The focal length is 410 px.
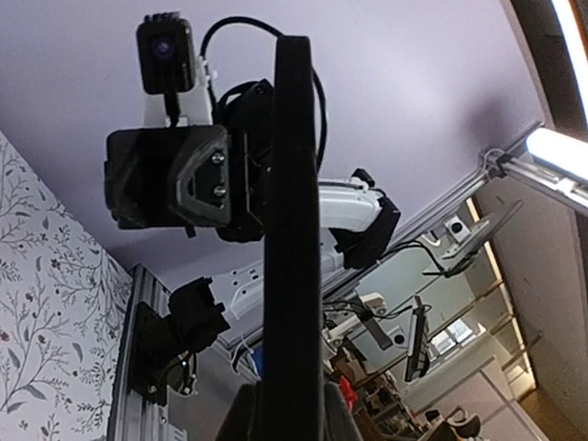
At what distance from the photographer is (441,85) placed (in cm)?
75.8

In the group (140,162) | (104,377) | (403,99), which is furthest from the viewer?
(403,99)

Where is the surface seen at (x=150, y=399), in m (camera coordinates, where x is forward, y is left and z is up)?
(0.517, 0.196, -0.251)

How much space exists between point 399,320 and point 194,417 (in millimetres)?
531

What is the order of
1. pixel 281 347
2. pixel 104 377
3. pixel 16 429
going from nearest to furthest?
pixel 281 347 → pixel 16 429 → pixel 104 377

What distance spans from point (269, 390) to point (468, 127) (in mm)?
857

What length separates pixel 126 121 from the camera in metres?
0.643

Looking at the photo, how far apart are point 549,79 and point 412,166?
2425mm

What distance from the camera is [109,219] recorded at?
27.42 inches

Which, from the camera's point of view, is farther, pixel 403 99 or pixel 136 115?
pixel 403 99

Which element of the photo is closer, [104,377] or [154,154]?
[154,154]

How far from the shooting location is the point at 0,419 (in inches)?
11.16

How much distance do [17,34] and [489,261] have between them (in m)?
5.328

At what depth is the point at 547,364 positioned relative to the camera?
494.8cm

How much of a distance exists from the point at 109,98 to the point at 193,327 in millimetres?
394

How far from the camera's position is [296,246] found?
0.090 m

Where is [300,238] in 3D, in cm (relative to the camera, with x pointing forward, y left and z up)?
(9.1, -0.1, -0.4)

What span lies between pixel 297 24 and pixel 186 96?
464 mm

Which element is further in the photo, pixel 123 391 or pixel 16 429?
pixel 123 391

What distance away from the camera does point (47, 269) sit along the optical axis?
1.622 ft

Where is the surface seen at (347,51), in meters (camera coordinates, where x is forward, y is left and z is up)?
(0.690, -0.096, 0.300)

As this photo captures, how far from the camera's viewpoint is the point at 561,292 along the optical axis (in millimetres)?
3797

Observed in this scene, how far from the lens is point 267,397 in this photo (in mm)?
74
